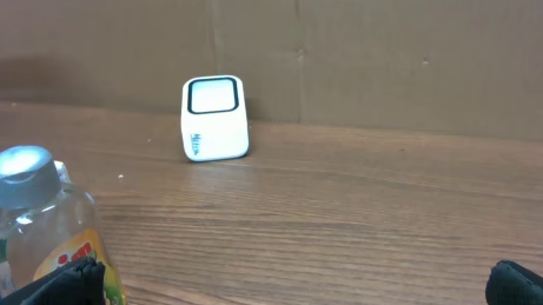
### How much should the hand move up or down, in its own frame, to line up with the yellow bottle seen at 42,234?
Down by 6.8 cm.

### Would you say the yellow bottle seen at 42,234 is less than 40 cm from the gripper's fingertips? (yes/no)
Yes.

